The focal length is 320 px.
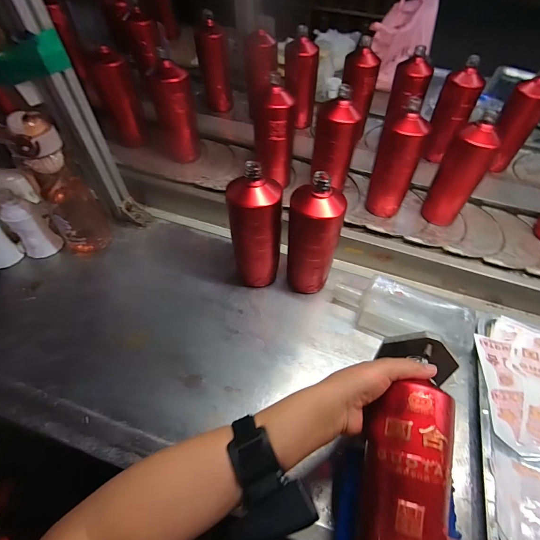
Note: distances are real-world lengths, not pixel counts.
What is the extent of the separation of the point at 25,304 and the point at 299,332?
46.1 centimetres

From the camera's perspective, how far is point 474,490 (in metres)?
0.363

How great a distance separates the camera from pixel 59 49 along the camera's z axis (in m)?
0.515

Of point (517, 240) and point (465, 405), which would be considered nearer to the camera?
point (465, 405)

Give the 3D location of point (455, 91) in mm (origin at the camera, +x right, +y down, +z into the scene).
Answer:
(417, -394, 705)

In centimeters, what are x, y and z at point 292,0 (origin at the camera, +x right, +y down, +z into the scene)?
(14.2, -152.3, 192.0)

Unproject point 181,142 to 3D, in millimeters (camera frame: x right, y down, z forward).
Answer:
(-201, -292, 788)

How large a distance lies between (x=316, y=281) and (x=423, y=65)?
56.1 centimetres

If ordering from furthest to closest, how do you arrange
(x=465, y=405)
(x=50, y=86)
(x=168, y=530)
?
(x=50, y=86) > (x=465, y=405) > (x=168, y=530)

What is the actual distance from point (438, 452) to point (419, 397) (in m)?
0.050

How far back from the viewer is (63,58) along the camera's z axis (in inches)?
20.57

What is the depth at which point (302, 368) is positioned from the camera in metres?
0.480

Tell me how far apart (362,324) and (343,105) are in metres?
0.389

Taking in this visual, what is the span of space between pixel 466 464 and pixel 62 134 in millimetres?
795

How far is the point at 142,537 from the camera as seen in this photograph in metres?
0.238

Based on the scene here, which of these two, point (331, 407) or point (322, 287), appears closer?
point (331, 407)

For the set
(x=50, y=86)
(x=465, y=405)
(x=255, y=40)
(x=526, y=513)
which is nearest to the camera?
(x=526, y=513)

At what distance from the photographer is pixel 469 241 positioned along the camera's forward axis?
632mm

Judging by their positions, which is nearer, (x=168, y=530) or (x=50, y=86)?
(x=168, y=530)

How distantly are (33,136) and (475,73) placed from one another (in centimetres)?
82.8

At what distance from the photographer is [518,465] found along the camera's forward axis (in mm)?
378

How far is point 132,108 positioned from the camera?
2.631ft

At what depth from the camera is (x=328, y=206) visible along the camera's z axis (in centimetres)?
46.3
